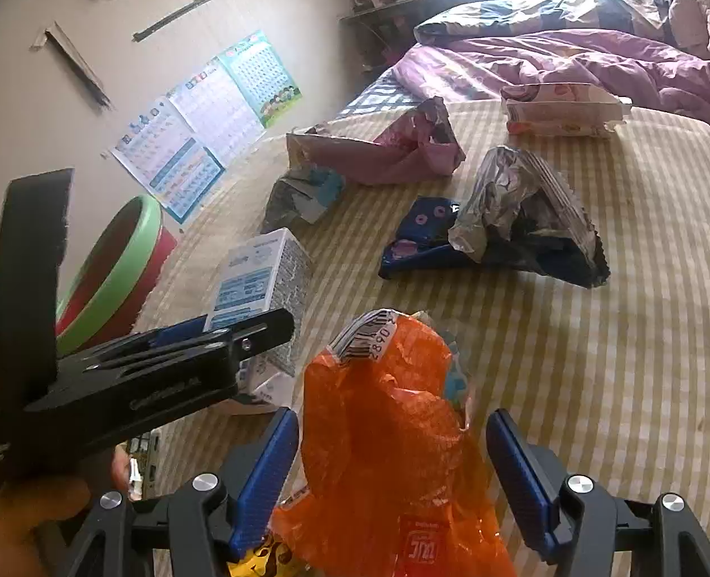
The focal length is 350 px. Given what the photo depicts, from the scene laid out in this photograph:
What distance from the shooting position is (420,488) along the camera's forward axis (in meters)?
0.099

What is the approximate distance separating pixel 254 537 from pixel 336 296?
162 millimetres

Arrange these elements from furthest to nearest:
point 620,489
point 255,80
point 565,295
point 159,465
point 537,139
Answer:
point 255,80, point 537,139, point 159,465, point 565,295, point 620,489

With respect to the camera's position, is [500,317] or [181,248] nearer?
[500,317]

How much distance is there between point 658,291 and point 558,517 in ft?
0.472

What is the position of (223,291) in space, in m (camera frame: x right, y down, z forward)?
(-0.084, 0.000, 0.210)

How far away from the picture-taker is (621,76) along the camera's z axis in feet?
1.822

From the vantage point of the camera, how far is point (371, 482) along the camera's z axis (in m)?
0.106

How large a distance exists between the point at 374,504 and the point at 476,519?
3.7 cm

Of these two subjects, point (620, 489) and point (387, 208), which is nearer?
point (620, 489)

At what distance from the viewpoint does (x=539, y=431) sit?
0.123m

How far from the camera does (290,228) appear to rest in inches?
11.28

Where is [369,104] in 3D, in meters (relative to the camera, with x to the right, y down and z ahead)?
(0.040, -0.721, 1.221)

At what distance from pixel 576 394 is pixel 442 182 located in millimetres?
174

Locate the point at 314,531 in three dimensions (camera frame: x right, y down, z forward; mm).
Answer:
(-19, 95, 113)

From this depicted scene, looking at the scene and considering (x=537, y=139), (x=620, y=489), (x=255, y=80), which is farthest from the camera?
(x=255, y=80)

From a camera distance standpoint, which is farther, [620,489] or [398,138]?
[398,138]

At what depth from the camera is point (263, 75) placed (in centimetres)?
178.2

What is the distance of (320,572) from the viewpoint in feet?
0.405

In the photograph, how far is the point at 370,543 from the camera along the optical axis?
10.0 centimetres

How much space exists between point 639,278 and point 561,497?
13.9cm

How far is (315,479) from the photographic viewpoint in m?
0.118

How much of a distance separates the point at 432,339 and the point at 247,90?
6.939ft
